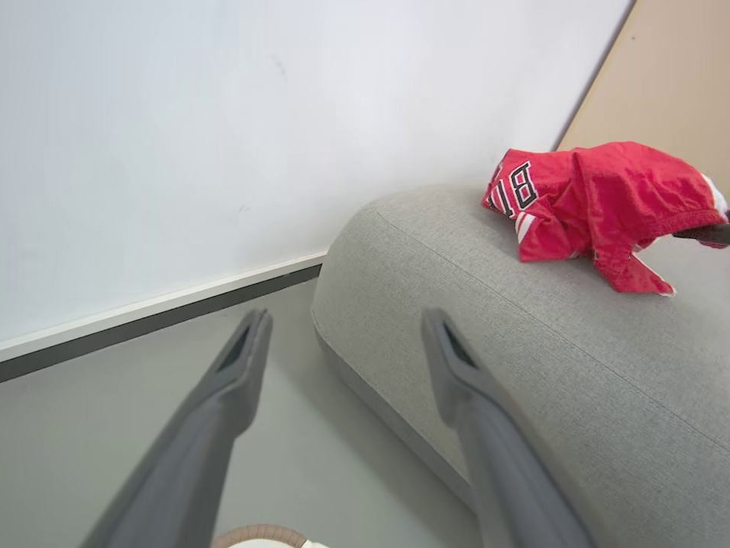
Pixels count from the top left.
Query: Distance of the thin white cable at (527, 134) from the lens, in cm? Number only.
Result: No thin white cable in this image.
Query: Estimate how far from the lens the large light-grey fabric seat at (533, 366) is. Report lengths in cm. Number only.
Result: 38.5
